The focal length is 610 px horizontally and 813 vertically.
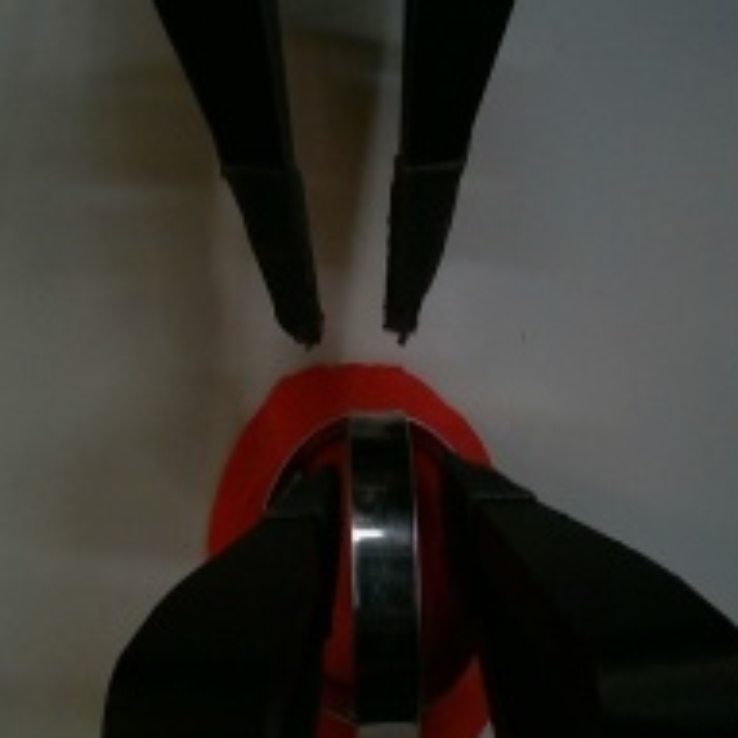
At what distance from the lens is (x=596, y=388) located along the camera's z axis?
190 mm

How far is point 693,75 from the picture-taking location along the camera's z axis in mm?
208

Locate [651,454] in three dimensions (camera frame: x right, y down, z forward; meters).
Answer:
(0.087, 0.020, 0.187)

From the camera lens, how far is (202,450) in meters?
0.182

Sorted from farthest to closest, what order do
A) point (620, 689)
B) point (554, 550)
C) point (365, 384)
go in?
point (365, 384) → point (554, 550) → point (620, 689)

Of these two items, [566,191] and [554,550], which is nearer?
[554,550]

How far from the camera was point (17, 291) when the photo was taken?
0.187m

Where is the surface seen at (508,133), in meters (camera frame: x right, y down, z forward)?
(0.045, -0.058, 0.202)

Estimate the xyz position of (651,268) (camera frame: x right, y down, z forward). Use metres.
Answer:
(0.090, -0.024, 0.197)

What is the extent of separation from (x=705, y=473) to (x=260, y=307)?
5.64 inches

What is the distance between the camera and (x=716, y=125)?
0.675 ft

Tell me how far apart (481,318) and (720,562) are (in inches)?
3.60

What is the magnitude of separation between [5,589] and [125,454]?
4.6cm

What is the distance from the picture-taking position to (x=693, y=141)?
8.05 inches

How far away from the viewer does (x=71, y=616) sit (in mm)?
172

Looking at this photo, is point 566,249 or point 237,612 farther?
point 566,249

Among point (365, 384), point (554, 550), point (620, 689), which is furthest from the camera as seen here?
point (365, 384)

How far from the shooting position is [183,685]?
2.73 inches

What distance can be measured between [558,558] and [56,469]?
5.96 inches

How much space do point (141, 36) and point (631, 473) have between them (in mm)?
190

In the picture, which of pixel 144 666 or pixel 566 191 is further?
pixel 566 191

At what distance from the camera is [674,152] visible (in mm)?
204

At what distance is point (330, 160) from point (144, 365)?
7.6 cm
